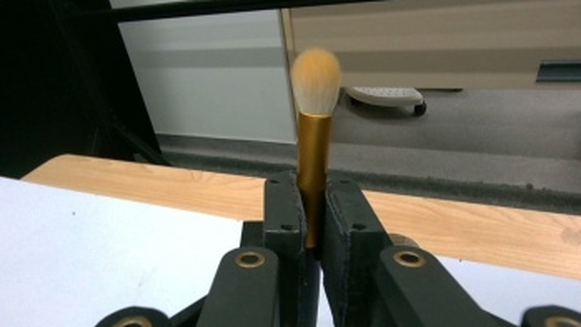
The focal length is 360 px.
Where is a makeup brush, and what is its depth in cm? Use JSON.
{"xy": [317, 67], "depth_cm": 8.7}
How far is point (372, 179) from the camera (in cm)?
139.8
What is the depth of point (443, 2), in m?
1.067
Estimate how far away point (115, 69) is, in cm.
136.5
